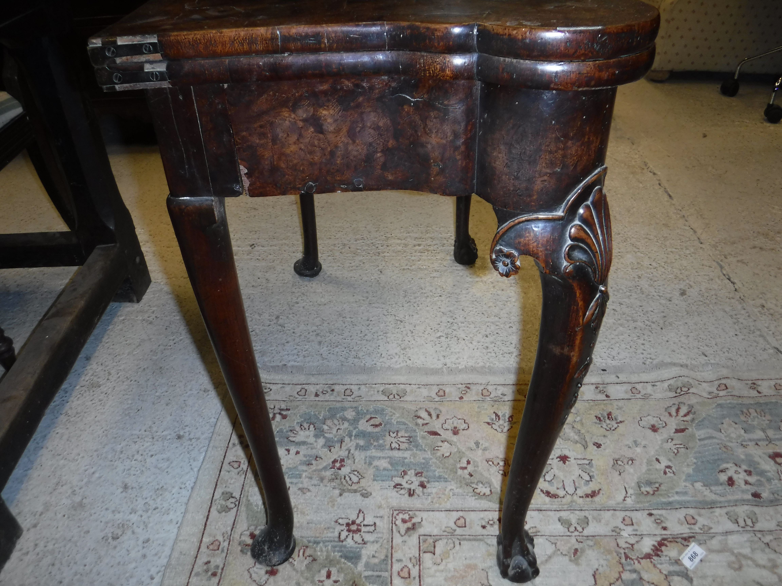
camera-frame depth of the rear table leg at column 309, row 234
Roughly 6.4 feet.
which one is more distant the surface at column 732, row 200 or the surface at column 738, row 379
The surface at column 732, row 200.
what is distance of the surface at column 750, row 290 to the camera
Roughly 6.3 feet.
